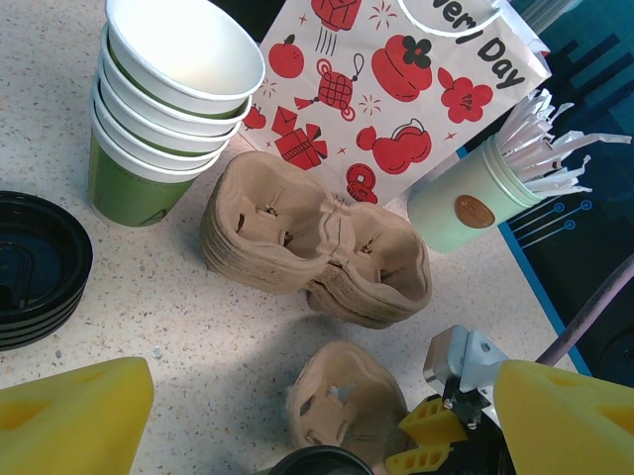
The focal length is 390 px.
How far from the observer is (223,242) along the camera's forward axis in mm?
279

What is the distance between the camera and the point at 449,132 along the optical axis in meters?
0.353

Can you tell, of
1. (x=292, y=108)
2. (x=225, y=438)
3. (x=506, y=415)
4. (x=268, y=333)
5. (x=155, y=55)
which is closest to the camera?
(x=506, y=415)

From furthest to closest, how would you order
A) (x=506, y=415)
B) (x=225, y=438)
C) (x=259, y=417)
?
(x=259, y=417)
(x=225, y=438)
(x=506, y=415)

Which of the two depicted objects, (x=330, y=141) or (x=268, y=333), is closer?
(x=268, y=333)

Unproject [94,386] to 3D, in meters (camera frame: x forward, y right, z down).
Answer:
(0.074, -0.043, 0.029)

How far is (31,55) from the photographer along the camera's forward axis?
353mm

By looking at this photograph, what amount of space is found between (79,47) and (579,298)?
83.6 cm

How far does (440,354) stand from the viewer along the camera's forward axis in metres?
0.242

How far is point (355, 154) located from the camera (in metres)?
0.410

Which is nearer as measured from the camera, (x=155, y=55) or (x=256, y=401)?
(x=155, y=55)

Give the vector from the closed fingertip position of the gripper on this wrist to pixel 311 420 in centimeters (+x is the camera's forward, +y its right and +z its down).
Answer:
(22.7, -0.6, 11.8)

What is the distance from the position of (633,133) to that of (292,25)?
60.2 cm

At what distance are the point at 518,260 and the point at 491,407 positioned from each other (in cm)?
59.4

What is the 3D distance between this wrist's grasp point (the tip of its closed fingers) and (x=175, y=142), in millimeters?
184

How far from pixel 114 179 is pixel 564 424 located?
0.903ft

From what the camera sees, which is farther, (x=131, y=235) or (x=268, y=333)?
(x=268, y=333)

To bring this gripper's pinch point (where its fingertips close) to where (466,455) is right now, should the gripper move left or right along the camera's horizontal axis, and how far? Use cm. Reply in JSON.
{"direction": "right", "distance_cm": 9.5}

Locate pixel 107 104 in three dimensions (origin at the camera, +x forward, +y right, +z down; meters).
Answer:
(0.218, -0.120, -0.076)

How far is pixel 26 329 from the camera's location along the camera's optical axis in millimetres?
217

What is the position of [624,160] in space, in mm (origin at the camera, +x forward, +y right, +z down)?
(633, 511, -127)

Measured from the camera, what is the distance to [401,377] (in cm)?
41.8

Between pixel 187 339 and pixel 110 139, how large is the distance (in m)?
0.164

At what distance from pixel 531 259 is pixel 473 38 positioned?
0.575 meters

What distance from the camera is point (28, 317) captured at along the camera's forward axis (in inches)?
8.30

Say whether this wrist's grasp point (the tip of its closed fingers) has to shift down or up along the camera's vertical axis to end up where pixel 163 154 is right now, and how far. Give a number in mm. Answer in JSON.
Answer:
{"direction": "up", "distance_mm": 84}

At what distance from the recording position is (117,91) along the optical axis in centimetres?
20.7
